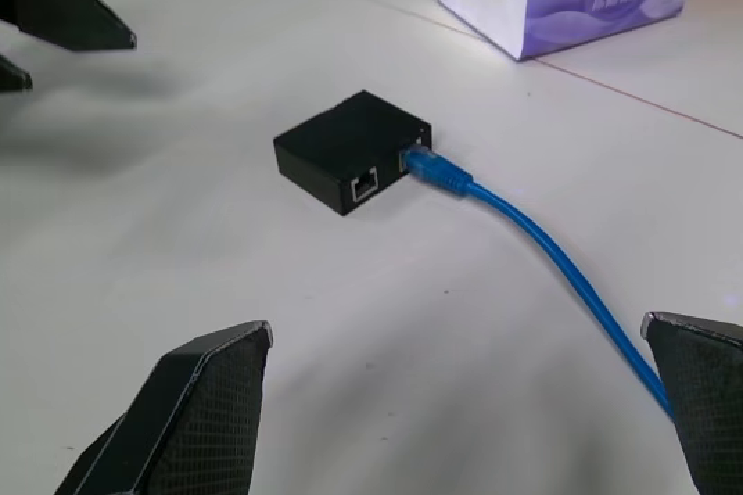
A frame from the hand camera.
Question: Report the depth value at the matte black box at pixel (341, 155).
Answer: about 226 mm

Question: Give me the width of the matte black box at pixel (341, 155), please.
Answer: about 58 mm

